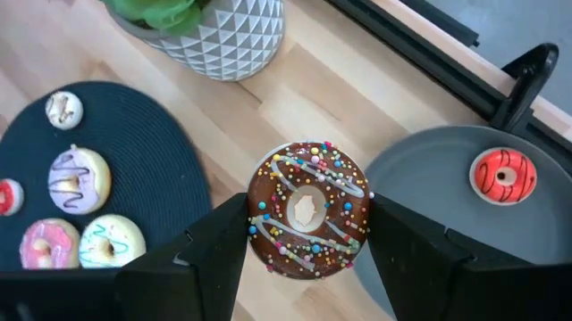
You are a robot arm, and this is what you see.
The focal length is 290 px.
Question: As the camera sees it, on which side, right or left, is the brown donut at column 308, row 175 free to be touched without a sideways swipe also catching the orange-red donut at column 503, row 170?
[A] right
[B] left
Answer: [B]

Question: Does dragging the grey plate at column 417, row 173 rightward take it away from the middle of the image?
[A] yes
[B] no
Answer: [A]

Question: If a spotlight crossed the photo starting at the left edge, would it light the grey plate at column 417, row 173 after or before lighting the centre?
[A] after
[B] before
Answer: [A]

